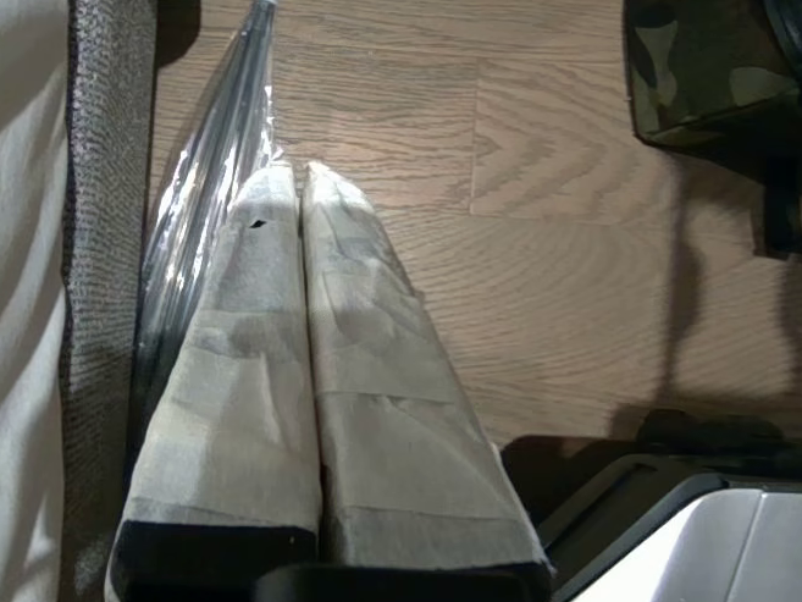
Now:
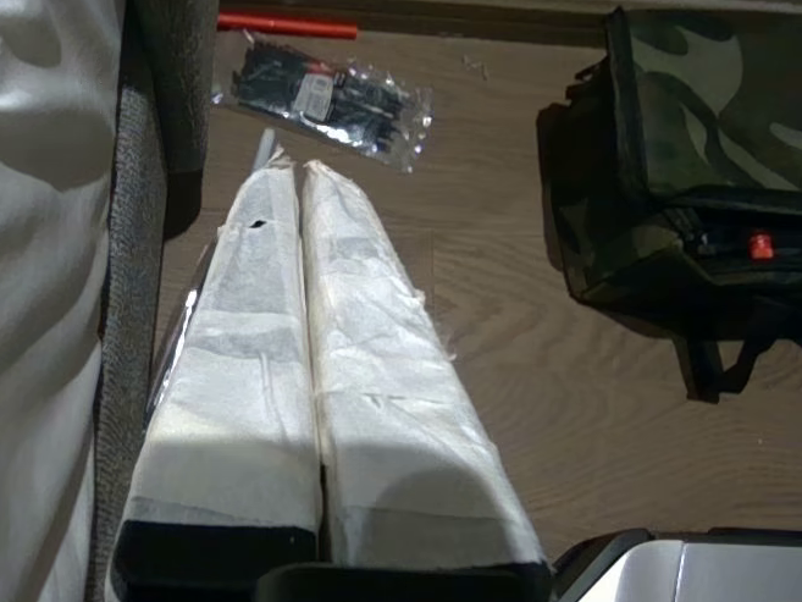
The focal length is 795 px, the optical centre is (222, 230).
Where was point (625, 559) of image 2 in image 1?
[690, 510]
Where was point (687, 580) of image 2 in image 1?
[762, 532]
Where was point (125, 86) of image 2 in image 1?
out of view
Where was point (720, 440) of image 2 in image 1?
[783, 300]
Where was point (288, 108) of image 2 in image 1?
out of view
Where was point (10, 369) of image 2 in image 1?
out of view
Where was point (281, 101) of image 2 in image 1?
out of view
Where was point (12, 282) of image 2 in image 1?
out of view
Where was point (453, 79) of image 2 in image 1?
out of view
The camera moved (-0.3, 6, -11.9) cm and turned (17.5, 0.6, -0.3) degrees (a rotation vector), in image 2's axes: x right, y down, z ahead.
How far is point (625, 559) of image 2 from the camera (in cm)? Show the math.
In image 1: (690, 510)
Lens distortion: small
Without the rotation = (690, 510) rotated by (-17.5, -0.6, 0.3) degrees = (759, 827)
Parallax in y = 827 - 559 = 268 px
Pixels from centre = 827 - 230 = 597 px
Depth = (focal length * move down - pixels from centre * move ahead) / parallax = (795 * 6 - 597 * (-11.9)) / 268 = (4770 - (-7104.3)) / 268 = 11874.3 / 268 = 44.3 cm
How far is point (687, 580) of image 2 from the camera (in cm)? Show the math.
In image 1: (762, 532)
Lens distortion: small
Without the rotation = (762, 532) rotated by (-17.5, -0.6, 0.3) degrees = (849, 857)
Parallax in y = 857 - 580 = 277 px
Pixels from centre = 857 - 230 = 627 px
Depth = (focal length * move down - pixels from centre * move ahead) / parallax = (795 * 6 - 627 * (-11.9)) / 277 = (4770 - (-7461.3)) / 277 = 12231.3 / 277 = 44.2 cm
